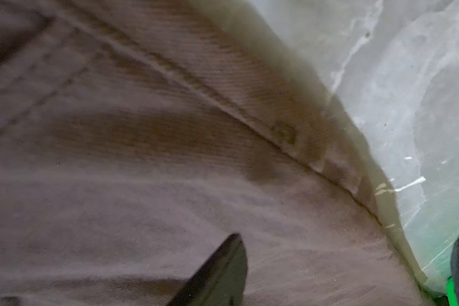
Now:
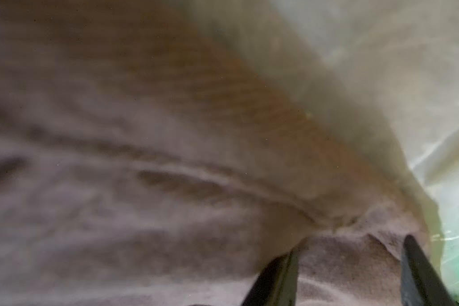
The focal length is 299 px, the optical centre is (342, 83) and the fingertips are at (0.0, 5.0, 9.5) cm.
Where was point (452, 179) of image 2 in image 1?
[369, 111]
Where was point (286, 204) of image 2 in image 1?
[225, 112]
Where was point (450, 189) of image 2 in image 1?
[372, 124]
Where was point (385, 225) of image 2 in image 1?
[326, 155]
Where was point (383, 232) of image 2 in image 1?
[328, 163]
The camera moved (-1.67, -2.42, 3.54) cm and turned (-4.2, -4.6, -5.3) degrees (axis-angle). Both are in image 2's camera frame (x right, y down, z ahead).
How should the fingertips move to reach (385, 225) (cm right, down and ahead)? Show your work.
Same point in image 1: (326, 155)
Lens distortion: small
Without the rotation = (326, 155) rotated by (4.2, 4.6, 5.3) degrees = (345, 131)
Disparity in y = 131 - 225 = -94 px
Pixels from centre = 131 - 83 = 48 px
Depth = (focal length * move down - pixels from centre * move ahead) / disparity = (299 * (-2.42) - 48 * 3.54) / (-94) = (-723.58 - 169.92) / (-94) = -893.5 / (-94) = 9.5 cm
Right of the camera ≈ 1.4 cm
Down from the camera ≈ 4.2 cm
From the fingertips = (right, down, depth) - fingertips = (1.4, 4.2, 9.5) - (0.0, 5.0, 9.5) = (1.4, -0.8, 0.0) cm
Is that point where the fingertips would close? yes
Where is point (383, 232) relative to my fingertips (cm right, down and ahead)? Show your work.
Same point in image 1: (328, 163)
Lens distortion: small
Without the rotation = (328, 163) rotated by (4.2, 4.6, 5.3) degrees = (346, 139)
Disparity in y = 139 - 232 = -93 px
Pixels from centre = 139 - 83 = 56 px
Depth = (focal length * move down - pixels from centre * move ahead) / disparity = (299 * (-2.42) - 56 * 3.54) / (-93) = (-723.58 - 198.24) / (-93) = -921.82 / (-93) = 9.9 cm
Right of the camera ≈ 1.4 cm
Down from the camera ≈ 4.6 cm
From the fingertips = (right, down, depth) - fingertips = (1.4, 4.6, 9.9) - (0.0, 5.0, 9.5) = (1.4, -0.4, 0.4) cm
Is that point where the fingertips would close? maybe
